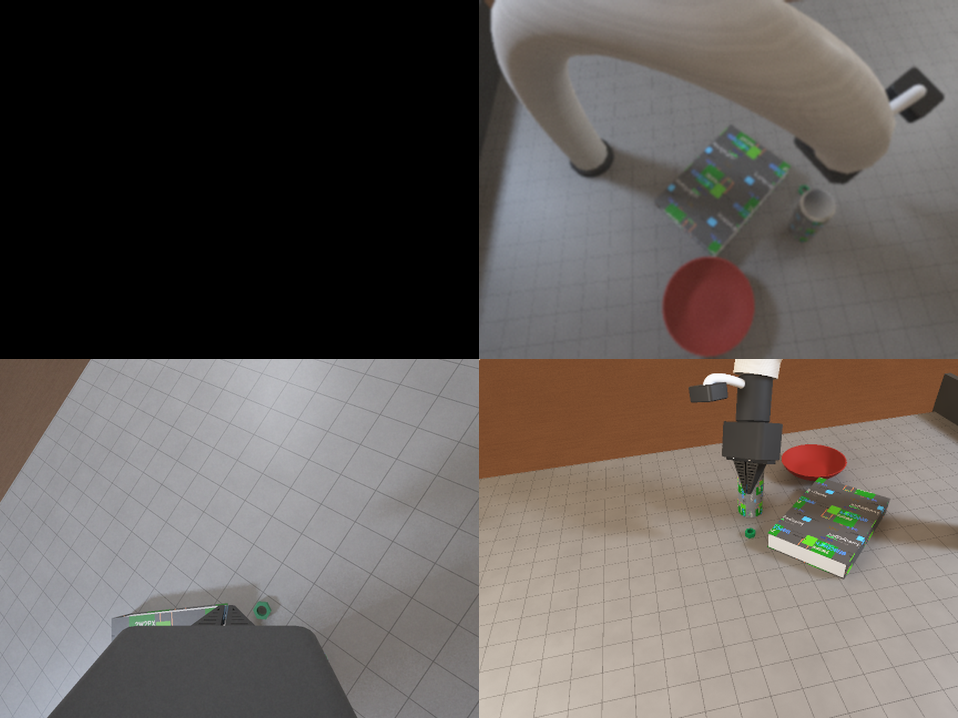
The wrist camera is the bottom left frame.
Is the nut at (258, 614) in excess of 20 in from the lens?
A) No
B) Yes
A)
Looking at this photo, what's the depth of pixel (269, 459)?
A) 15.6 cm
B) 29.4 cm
B)
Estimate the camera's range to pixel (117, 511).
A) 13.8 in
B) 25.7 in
A)
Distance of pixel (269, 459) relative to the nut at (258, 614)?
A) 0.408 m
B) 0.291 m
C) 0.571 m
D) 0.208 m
D)
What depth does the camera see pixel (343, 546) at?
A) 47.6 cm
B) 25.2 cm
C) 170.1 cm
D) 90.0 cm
B)
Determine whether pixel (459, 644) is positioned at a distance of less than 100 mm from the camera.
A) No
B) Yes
A)
